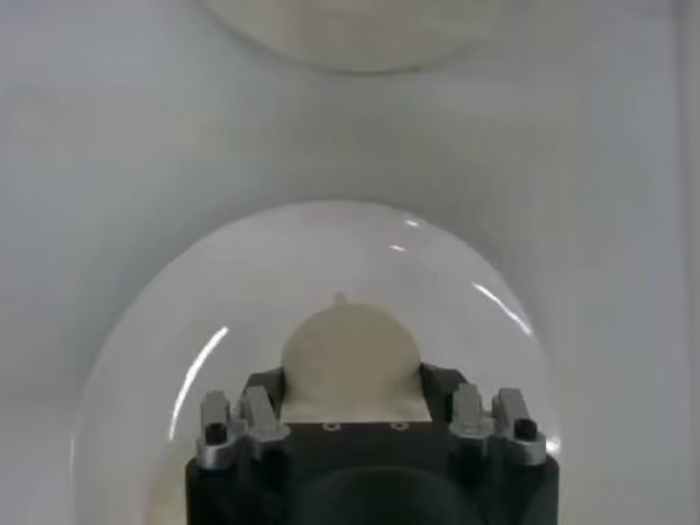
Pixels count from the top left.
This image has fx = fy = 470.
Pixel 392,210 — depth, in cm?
about 32 cm

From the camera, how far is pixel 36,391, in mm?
about 263 mm

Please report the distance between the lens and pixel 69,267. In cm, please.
about 27 cm

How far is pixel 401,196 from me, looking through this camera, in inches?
about 13 in

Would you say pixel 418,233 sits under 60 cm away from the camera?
yes

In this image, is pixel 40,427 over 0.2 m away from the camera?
yes

